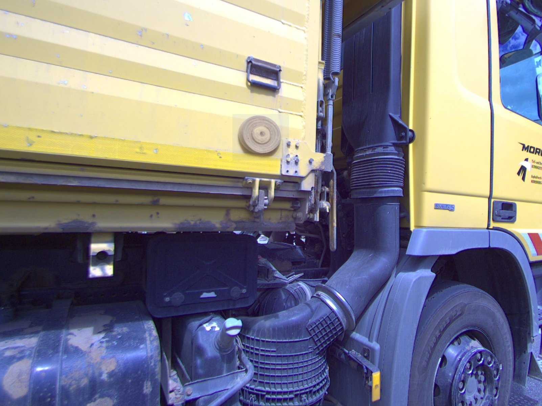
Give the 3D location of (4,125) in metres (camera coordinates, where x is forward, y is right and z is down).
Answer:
(1.08, -0.81, -0.23)

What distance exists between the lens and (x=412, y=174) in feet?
4.77

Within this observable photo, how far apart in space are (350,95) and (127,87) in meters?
1.10

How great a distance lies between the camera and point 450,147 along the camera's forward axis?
5.55ft

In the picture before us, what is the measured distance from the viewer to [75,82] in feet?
3.91

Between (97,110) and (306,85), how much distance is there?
76cm

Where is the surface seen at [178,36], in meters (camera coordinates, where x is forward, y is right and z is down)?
(1.05, -0.28, -0.49)

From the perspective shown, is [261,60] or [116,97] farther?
[116,97]

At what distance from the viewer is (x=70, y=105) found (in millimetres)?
1195

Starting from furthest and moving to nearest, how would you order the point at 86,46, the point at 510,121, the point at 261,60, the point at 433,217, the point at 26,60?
the point at 510,121 > the point at 433,217 > the point at 86,46 > the point at 26,60 > the point at 261,60

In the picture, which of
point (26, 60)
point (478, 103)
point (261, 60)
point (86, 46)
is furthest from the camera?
point (478, 103)

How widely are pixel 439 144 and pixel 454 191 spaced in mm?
257

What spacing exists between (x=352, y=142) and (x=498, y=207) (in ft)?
3.33

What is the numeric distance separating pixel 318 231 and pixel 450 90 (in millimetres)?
1258

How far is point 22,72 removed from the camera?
1.12 meters

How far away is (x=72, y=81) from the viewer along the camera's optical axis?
1186 millimetres

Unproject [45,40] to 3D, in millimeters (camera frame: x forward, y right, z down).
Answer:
(1119, -712, -496)

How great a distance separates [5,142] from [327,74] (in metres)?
1.10

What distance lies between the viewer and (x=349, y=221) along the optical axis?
178 cm

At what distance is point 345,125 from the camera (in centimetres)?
182

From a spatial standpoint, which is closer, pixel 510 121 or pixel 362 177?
pixel 362 177

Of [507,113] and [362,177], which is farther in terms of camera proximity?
[507,113]

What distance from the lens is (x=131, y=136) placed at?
1.31 metres
